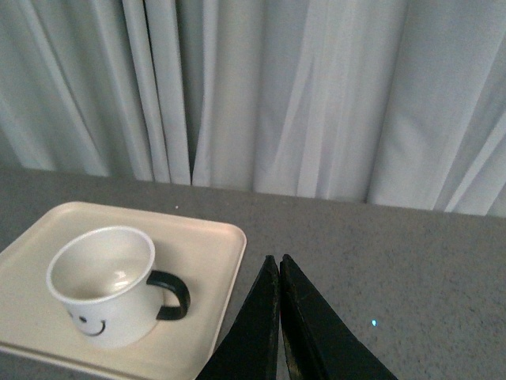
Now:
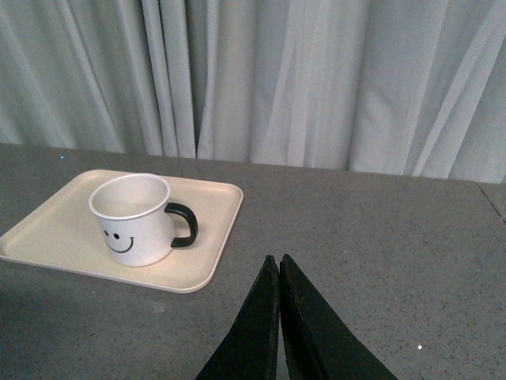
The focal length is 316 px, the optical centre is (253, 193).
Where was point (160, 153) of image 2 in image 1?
[149, 178]
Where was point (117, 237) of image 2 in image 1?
[84, 320]
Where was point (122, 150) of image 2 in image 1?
[106, 173]
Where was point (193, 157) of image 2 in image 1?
[187, 183]
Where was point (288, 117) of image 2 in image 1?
[300, 143]
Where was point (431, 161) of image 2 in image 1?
[468, 195]
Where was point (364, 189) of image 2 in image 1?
[388, 229]
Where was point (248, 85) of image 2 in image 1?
[253, 104]
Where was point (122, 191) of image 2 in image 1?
[94, 248]
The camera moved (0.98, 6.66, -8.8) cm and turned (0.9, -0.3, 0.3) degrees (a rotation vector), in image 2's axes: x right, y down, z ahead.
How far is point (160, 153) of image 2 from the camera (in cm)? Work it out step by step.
Same point in image 1: (149, 178)
Lens distortion: small
Corrected for the turn = (149, 178) rotated by (-0.9, 0.3, -0.3) degrees = (151, 184)
Parallax in y = 184 − 153 = 31 px
Pixels from centre = 184 − 193 = -9 px
Depth = (focal length × move down − pixels from centre × move ahead) ÷ parallax = (316 × 6.66 − (-9) × (-8.8)) ÷ 31 = (2104.56 − 79.2) ÷ 31 = 2025.36 ÷ 31 = 65.3 cm
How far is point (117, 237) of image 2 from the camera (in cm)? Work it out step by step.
Same point in image 1: (84, 320)
Lens distortion: small
Corrected for the turn = (84, 320) rotated by (-0.9, 0.3, -0.3) degrees = (86, 326)
Parallax in y = 326 − 237 = 89 px
Pixels from centre = 326 − 193 = 133 px
Depth = (focal length × move down − pixels from centre × move ahead) ÷ parallax = (316 × 6.66 − 133 × (-8.8)) ÷ 89 = (2104.56 − (-1170.4)) ÷ 89 = 3274.96 ÷ 89 = 36.8 cm
